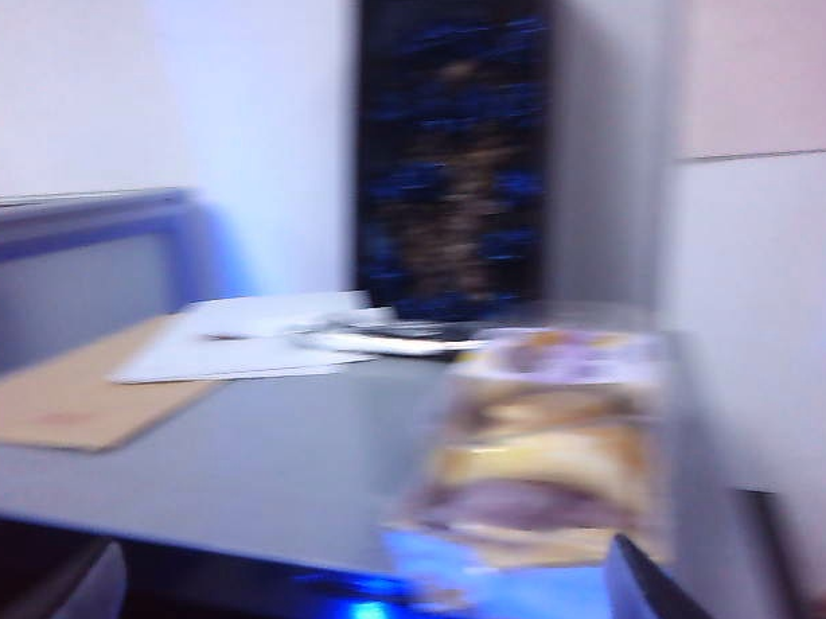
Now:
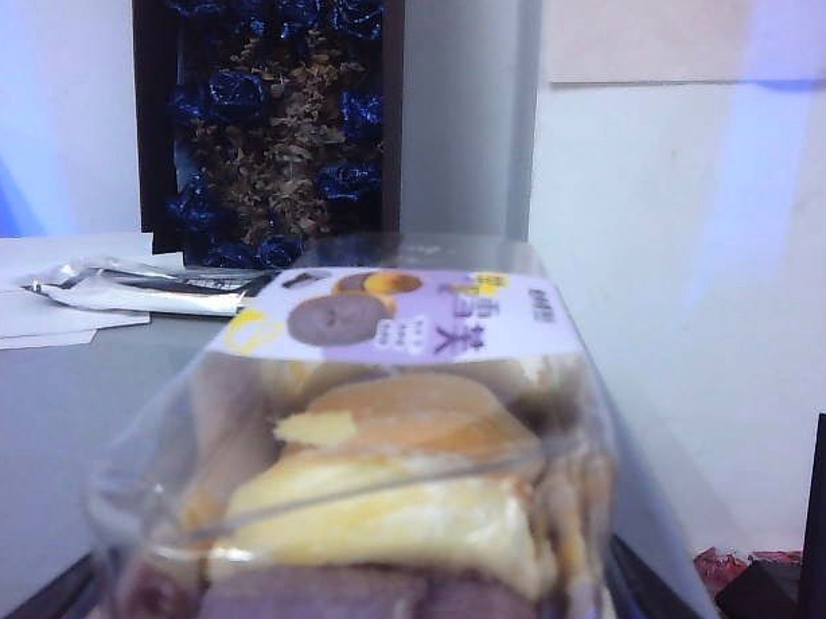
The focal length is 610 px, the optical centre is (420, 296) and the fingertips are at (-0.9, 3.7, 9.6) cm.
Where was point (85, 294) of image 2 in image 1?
[326, 339]
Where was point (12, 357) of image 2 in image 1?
[288, 381]
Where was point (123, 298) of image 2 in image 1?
[352, 342]
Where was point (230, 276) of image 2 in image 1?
[421, 325]
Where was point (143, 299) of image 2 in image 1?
[366, 343]
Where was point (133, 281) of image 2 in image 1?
[354, 330]
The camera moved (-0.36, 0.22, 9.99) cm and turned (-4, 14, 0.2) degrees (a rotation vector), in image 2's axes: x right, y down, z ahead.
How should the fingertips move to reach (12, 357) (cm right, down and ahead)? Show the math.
In image 1: (288, 381)
Lens distortion: small
Without the rotation = (288, 381) rotated by (4, -14, -0.2) degrees = (122, 344)
Parallax in x = 122 - 12 = 110 px
Pixels from centre = 122 - 420 = -298 px
Depth = (focal length * move right - pixels from centre * move ahead) / parallax = (610 * (-0.36) - (-298) * 9.99) / 110 = (-219.6 - (-2977.02)) / 110 = 2757.42 / 110 = 25.1 cm
Right of the camera = (x - centre x) * depth / focal length = (12 - 420) * 25.1 / 610 = -16.8 cm
Down from the camera = (y - centre y) * depth / focal length = (357 - 296) * 25.1 / 610 = 2.5 cm
Offset = (right, down, depth) - fingertips = (-16.8, 2.5, 25.1) - (-0.9, 3.7, 9.6) = (-15.9, -1.2, 15.5) cm
Between the fingers? no
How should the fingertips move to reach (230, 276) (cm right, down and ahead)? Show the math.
In image 1: (421, 325)
Lens distortion: small
Without the rotation = (421, 325) rotated by (4, -14, -0.2) degrees = (269, 283)
Parallax in x = 269 - 230 = 39 px
Pixels from centre = 269 - 420 = -151 px
Depth = (focal length * move right - pixels from centre * move ahead) / parallax = (610 * (-0.36) - (-151) * 9.99) / 39 = (-219.6 - (-1508.49)) / 39 = 1288.89 / 39 = 33.0 cm
Right of the camera = (x - centre x) * depth / focal length = (230 - 420) * 33.0 / 610 = -10.3 cm
Down from the camera = (y - centre y) * depth / focal length = (276 - 296) * 33.0 / 610 = -1.1 cm
Offset = (right, down, depth) - fingertips = (-10.3, -1.1, 33.0) - (-0.9, 3.7, 9.6) = (-9.4, -4.8, 23.4) cm
Between the fingers? no
